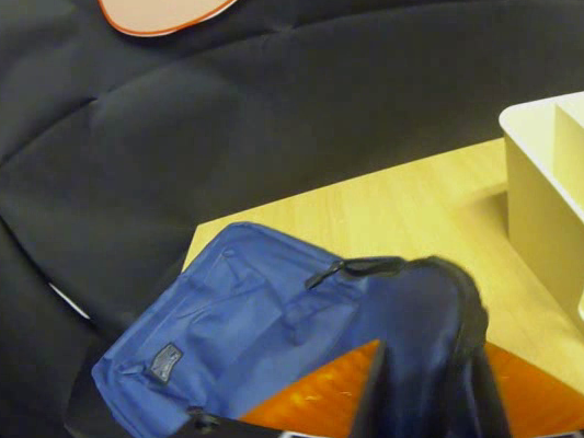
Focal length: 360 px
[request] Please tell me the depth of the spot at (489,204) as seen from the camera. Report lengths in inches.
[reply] around 18.2 inches
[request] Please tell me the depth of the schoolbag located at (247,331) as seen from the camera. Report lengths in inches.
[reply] around 14.3 inches
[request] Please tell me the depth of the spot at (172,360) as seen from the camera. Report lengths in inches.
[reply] around 14.1 inches
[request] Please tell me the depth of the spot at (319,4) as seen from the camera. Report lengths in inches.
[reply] around 16.4 inches
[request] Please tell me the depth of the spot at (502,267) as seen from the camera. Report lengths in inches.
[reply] around 14.9 inches
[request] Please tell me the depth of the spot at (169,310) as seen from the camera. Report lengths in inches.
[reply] around 16.4 inches
